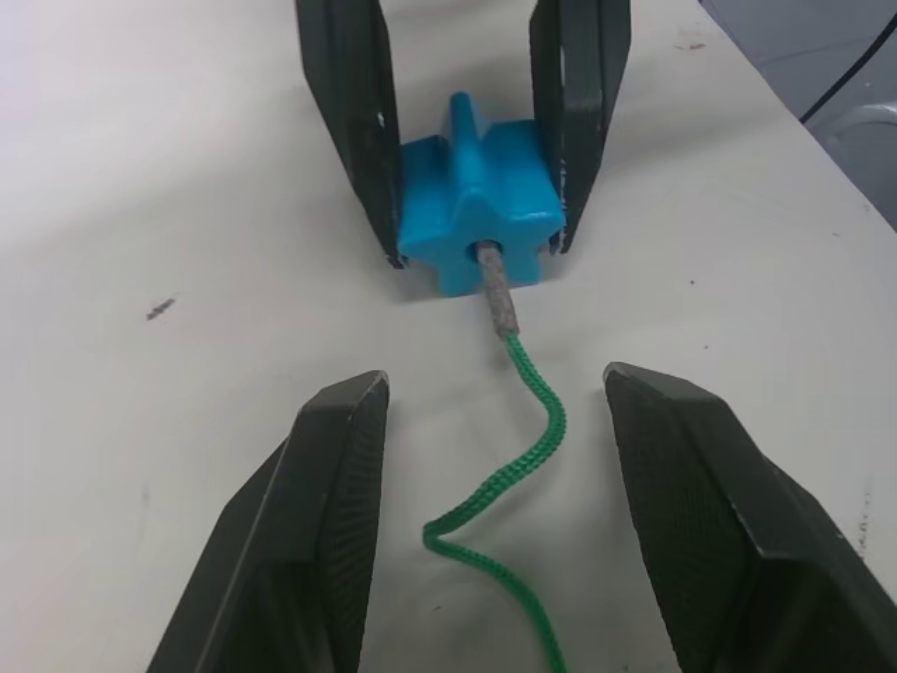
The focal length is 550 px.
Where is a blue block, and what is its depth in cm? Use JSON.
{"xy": [478, 182], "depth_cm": 9.8}
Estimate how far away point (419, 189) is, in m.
0.111
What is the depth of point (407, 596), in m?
0.091
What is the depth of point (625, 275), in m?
0.118
